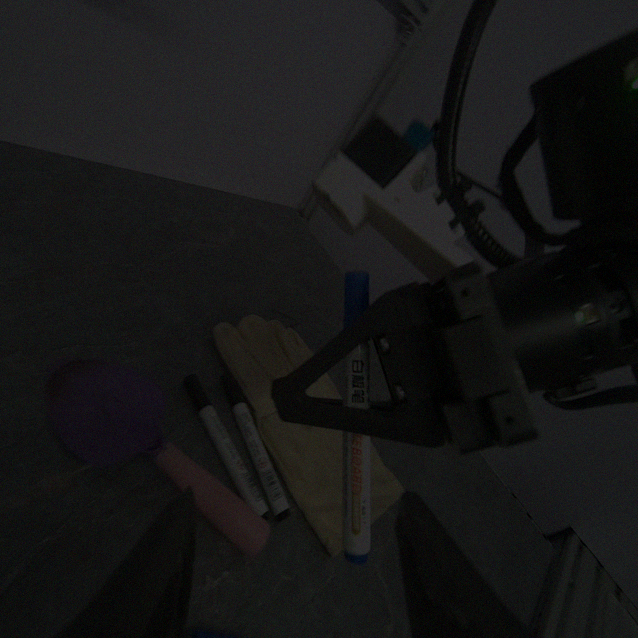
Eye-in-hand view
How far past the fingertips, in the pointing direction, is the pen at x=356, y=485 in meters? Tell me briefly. Something like 0.055 m.
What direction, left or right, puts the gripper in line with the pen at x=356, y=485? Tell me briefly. My answer: right.
